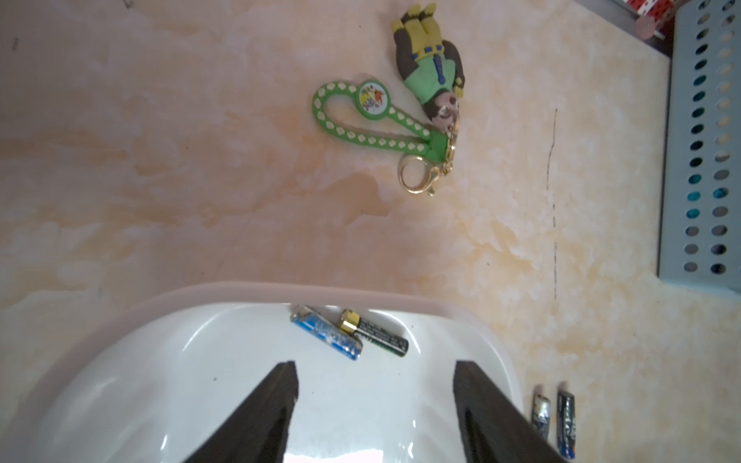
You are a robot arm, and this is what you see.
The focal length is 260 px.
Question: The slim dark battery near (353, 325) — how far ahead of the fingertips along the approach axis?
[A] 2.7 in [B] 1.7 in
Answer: B

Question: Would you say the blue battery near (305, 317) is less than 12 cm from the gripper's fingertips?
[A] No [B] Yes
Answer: B

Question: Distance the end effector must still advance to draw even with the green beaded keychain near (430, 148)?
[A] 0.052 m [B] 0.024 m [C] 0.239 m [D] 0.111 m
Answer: D

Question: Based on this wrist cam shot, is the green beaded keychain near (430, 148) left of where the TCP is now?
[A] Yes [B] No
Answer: B

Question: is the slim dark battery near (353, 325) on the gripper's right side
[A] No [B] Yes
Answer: A

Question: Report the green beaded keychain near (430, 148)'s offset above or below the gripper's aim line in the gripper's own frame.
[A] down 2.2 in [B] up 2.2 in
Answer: B

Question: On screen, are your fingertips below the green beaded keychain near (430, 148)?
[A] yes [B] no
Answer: A

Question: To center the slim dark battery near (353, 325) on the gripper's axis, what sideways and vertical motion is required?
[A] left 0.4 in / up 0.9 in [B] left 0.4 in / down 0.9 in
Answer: B

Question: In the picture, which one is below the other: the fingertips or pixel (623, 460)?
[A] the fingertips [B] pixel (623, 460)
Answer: B

